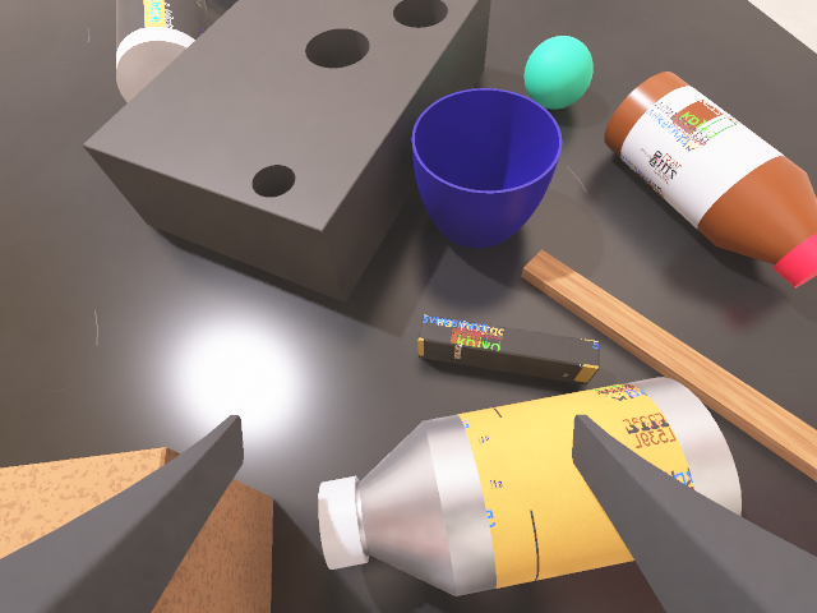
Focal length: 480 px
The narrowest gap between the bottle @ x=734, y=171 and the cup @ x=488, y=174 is 0.053 m.
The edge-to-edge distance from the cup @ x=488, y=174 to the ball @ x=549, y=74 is 0.058 m.
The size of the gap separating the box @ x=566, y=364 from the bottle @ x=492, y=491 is 0.013 m.
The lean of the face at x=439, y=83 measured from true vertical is 0 degrees.
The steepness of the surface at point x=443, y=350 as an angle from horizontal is 89 degrees.
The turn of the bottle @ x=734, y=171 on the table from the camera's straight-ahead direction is 24 degrees.
